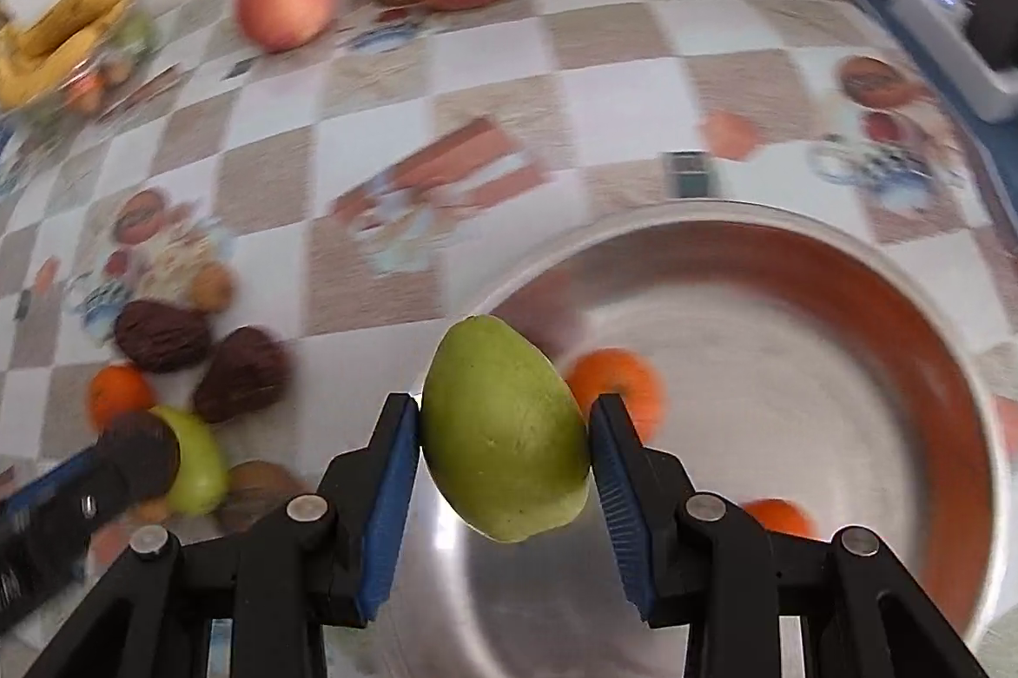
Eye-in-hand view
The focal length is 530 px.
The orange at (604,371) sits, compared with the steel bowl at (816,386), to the left in the photo.
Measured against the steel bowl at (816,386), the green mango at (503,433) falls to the left in the image.
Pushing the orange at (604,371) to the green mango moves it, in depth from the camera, closer
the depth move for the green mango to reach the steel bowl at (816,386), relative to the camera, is farther
